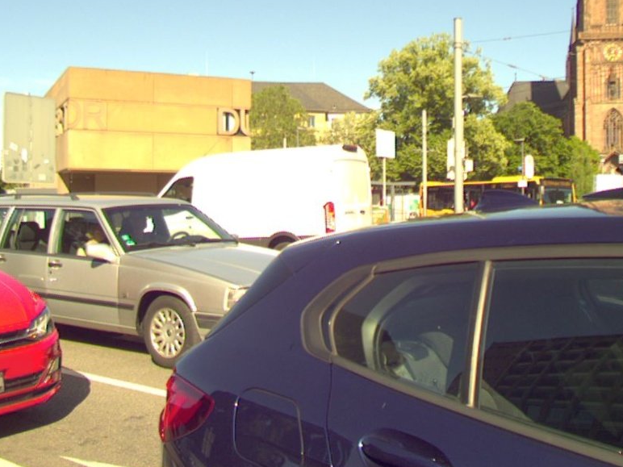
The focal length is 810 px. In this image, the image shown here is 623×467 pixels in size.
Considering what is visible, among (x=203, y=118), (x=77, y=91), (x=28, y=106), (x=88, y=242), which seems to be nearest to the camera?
(x=88, y=242)

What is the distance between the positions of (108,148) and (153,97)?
3258 mm

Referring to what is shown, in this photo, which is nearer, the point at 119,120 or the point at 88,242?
the point at 88,242

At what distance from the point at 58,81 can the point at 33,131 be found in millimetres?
26707

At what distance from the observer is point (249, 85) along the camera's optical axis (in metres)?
40.5

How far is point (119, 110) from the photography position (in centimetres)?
3780

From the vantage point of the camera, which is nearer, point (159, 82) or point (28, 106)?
point (28, 106)

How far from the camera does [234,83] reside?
40169mm

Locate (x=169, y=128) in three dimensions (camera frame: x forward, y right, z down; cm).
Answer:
(3886, -696, -502)

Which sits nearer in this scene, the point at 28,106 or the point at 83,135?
the point at 28,106

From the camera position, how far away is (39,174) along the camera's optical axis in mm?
14911

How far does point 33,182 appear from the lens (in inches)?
585

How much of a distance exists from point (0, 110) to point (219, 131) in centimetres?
2609

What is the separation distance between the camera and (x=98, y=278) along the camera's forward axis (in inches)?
287

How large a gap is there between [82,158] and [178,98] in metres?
5.49

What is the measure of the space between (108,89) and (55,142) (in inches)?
918

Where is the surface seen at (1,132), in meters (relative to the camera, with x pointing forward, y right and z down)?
(14.14, -5.57, -1.76)

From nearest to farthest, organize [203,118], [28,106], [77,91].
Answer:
[28,106] < [77,91] < [203,118]

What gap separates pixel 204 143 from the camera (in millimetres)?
39612

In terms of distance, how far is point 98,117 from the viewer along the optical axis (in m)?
37.4

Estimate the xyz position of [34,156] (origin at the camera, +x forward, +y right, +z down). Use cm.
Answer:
(1483, -519, -141)

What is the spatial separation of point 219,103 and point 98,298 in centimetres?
3349

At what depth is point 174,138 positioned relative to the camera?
38955 mm
